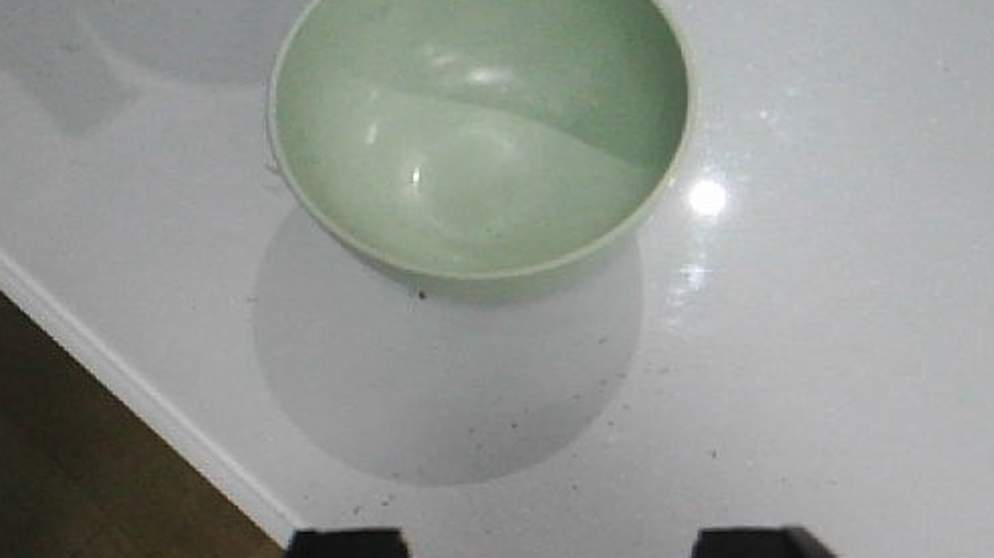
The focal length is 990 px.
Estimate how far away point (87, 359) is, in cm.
34.4
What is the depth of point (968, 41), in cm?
39.8
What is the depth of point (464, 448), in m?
0.33
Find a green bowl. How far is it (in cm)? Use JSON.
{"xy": [478, 93], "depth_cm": 36.0}
